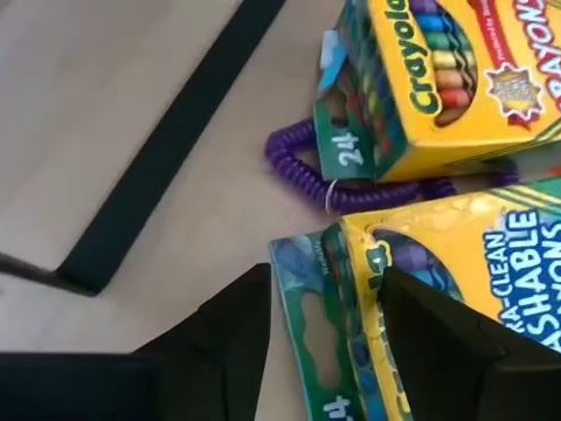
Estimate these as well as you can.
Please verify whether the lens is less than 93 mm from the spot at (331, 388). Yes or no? no
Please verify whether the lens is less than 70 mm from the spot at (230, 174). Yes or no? no
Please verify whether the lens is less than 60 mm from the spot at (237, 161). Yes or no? no
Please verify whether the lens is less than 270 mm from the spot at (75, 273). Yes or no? yes
